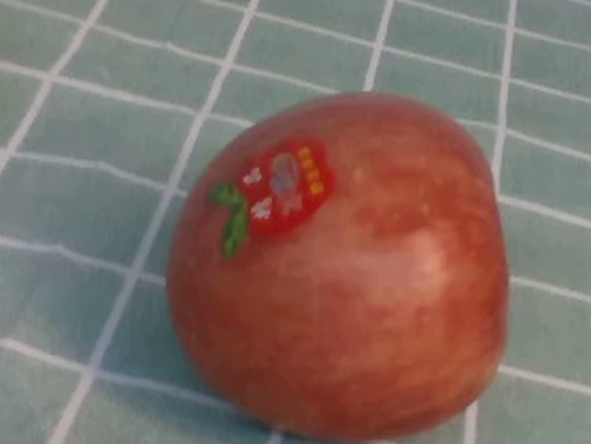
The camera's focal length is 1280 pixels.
Q: is the spot at (377, 260) nearer to camera compared to the spot at (28, 391)
(Y/N)
A: Y.
Q: What's the distance between the spot at (360, 134) and the spot at (28, 391)? Answer in a sentence.
A: It's about 11.1 cm.
Q: Please tell me whether the spot at (451, 35) or the spot at (460, 364) is farther from the camera. Answer in a sentence.
A: The spot at (451, 35) is further.
